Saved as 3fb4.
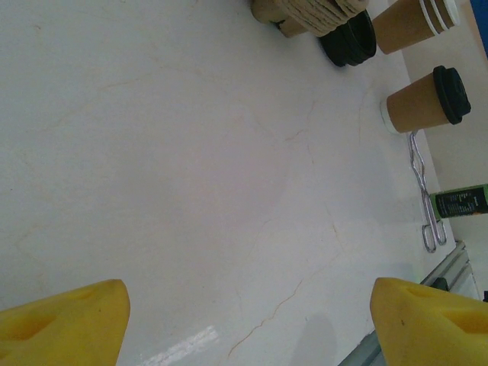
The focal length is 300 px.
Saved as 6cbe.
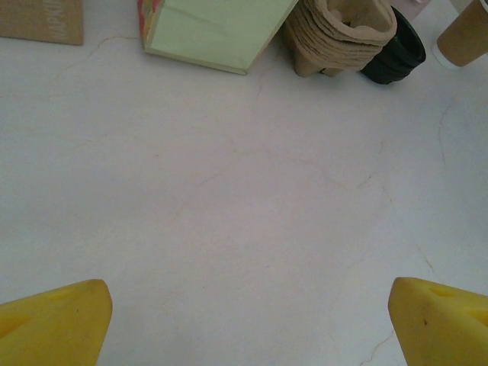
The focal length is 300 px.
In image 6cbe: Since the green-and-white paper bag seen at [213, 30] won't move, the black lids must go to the left in the image to meet it.
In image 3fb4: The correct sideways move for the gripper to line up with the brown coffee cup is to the right.
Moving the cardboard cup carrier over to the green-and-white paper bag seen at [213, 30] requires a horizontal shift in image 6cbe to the left.
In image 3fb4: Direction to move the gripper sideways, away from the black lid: left.
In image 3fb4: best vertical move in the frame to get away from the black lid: down
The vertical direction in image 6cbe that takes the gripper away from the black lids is down.
